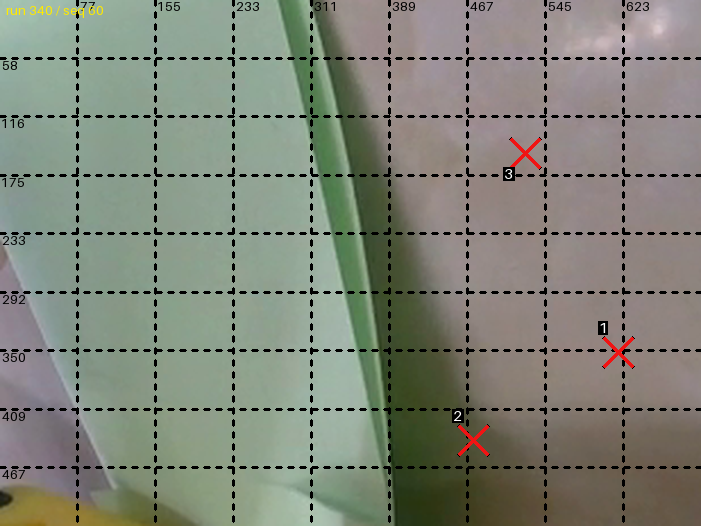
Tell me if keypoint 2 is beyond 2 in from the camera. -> Yes.
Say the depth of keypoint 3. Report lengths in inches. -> Estimated at 2.5 in.
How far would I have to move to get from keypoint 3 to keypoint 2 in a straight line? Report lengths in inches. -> Estimated: 1.1 in.
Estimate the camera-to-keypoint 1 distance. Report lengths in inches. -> Keypoint 1 sits about 2.5 in away.
